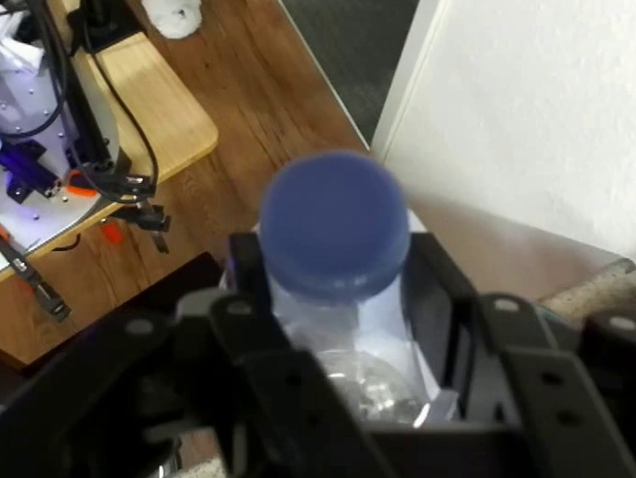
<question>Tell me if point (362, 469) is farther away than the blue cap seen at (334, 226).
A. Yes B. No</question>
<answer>B. No</answer>
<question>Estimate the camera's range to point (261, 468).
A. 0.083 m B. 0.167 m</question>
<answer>A. 0.083 m</answer>
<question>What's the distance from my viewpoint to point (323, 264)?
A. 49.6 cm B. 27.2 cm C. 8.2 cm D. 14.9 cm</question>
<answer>D. 14.9 cm</answer>
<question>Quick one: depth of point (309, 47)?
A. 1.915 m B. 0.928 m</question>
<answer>A. 1.915 m</answer>
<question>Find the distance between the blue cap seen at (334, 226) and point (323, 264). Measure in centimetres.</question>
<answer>1.0 cm</answer>
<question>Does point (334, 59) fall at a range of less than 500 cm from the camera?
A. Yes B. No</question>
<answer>A. Yes</answer>
